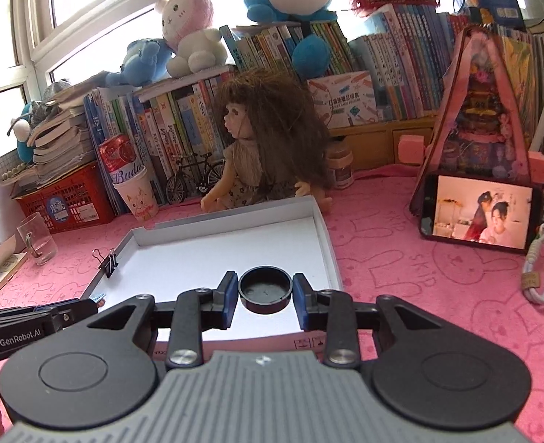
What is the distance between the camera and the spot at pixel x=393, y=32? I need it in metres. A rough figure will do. About 0.37 metres
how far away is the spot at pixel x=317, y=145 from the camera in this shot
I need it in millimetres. About 380 millimetres
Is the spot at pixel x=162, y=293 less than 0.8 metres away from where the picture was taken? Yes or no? Yes
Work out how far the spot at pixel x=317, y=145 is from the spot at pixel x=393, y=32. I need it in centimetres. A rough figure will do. About 28 centimetres
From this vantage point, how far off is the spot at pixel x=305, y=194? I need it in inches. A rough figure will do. About 15 inches
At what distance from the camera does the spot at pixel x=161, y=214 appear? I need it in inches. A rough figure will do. About 21 inches
